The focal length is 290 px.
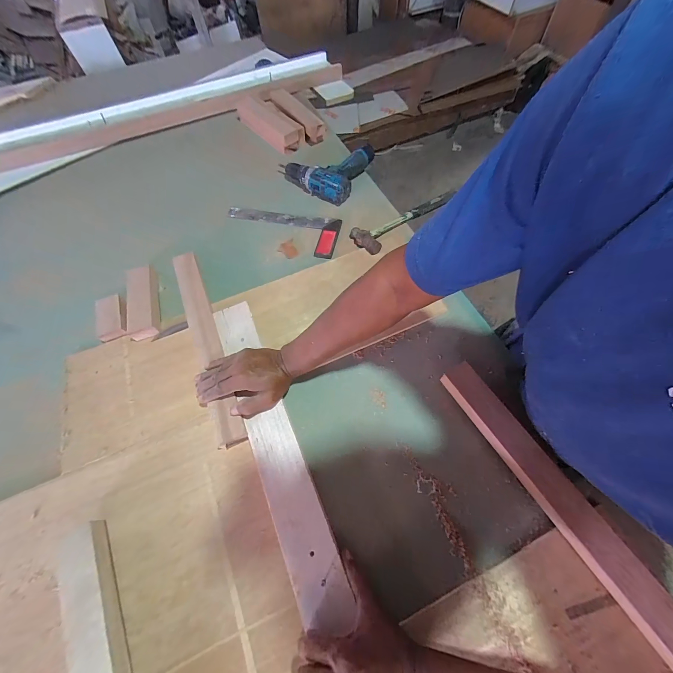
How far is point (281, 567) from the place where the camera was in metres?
0.41

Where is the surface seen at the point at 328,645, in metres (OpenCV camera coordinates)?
(-0.010, 0.352, 0.332)

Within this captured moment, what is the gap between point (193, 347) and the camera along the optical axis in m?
0.57

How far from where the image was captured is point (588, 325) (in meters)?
0.23

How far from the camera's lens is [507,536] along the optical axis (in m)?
0.42

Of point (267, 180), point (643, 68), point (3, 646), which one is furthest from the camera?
point (267, 180)

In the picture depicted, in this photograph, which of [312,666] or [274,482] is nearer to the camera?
[312,666]

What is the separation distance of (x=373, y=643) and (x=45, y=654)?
1.419ft

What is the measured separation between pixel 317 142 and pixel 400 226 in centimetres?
43.3

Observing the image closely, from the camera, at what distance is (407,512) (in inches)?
17.80

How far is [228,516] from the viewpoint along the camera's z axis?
44.2cm

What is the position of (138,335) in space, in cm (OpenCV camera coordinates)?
(-40.1, -0.3, 59.1)

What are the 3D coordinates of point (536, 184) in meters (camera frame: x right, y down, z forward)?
(0.140, -0.107, 0.205)

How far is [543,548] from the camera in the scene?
1.359ft

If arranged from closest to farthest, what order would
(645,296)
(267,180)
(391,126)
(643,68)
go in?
(643,68), (645,296), (267,180), (391,126)

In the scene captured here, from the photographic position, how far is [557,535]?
1.376 feet

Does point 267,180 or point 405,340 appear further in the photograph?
point 267,180

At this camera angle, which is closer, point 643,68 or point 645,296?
point 643,68

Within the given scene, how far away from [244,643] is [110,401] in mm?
436

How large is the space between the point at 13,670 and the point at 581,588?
75.1 cm

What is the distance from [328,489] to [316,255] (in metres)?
0.49

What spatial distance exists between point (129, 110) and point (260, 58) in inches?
20.80

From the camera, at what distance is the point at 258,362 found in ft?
1.61
